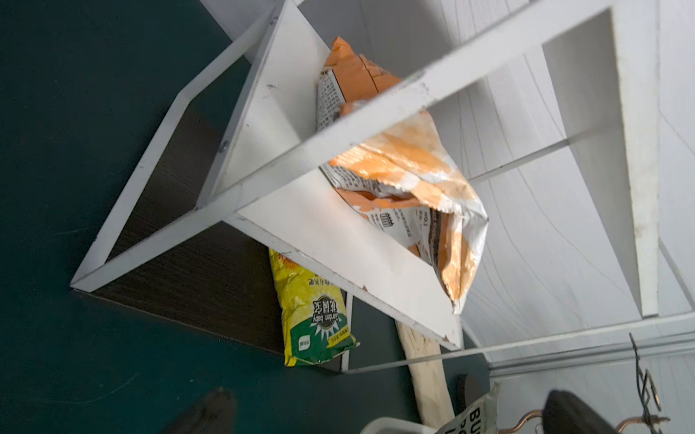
What's the depth to the spot at x=452, y=321? I need it in mm.
326

How far would I have to move to get from the spot at x=161, y=300 to the spot at x=452, y=321 in a straight line? I need it in mm.
264

i need the depth for the spot at x=299, y=405
I need it in mm.
358

How far does the camera sit from the spot at x=84, y=83? I need it in mm.
309

I'm wondering how far the spot at x=84, y=83 is from the spot at x=278, y=110. I need it in mm.
207

Which is further off, the spot at x=96, y=375 or the spot at x=278, y=110?
spot at x=96, y=375

Now find how far the spot at x=96, y=375 is from the spot at x=531, y=359. I need it in mm.
927

Estimate the distance between the camera and the spot at x=161, y=300. I need it in mm.
290

